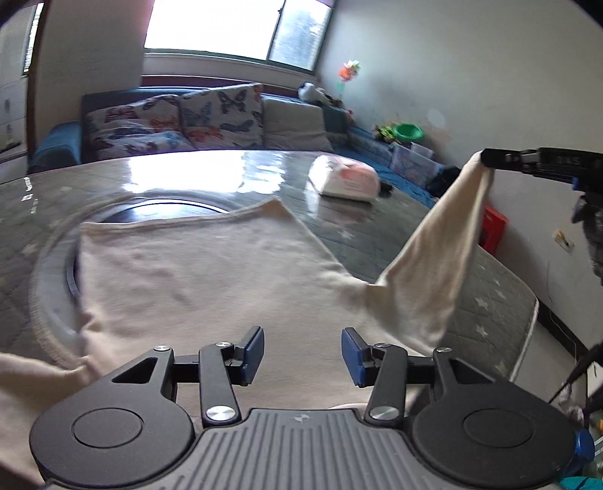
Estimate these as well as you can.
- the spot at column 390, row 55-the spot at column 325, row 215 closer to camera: spot at column 325, row 215
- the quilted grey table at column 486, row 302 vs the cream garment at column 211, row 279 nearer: cream garment
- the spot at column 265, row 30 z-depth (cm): 206
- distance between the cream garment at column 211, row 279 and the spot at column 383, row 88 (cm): 257
